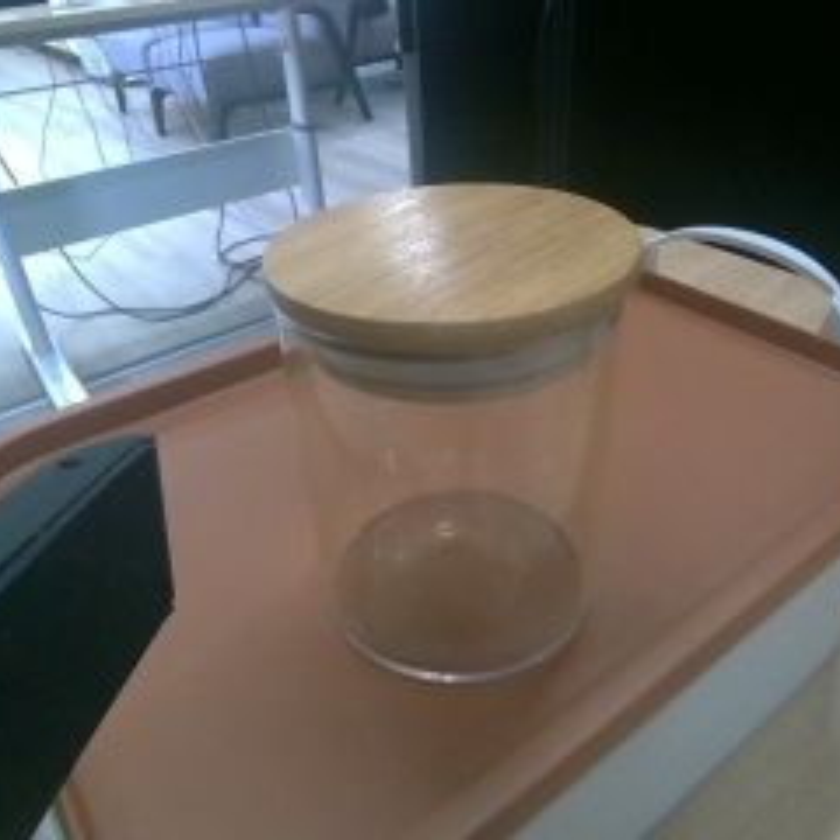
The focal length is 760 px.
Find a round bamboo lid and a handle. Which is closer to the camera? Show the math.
Round bamboo lid: pixel (456, 271), depth ≈ 12.4 cm
Handle: pixel (740, 239), depth ≈ 27.1 cm
Depths: 12.4 < 27.1
Closer to the camera: round bamboo lid
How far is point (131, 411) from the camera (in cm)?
24.0
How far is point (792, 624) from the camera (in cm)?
20.8
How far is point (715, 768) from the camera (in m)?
0.231
